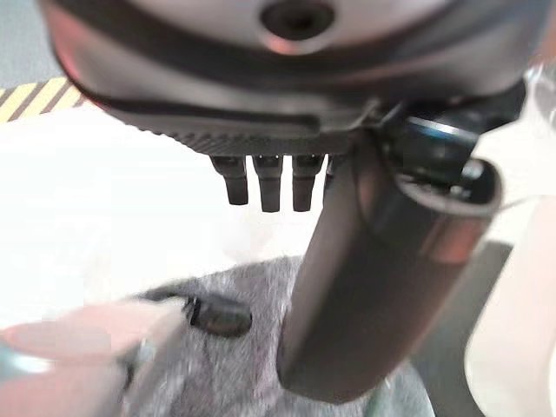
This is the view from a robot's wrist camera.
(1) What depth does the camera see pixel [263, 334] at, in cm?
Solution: approximately 52.7 cm
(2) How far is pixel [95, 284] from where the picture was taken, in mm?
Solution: approximately 485 mm
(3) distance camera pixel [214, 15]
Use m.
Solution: approximately 0.041 m
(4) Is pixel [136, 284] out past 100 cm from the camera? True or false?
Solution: false
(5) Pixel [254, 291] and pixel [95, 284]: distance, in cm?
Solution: approximately 29.3 cm
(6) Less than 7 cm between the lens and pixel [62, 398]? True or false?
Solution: false
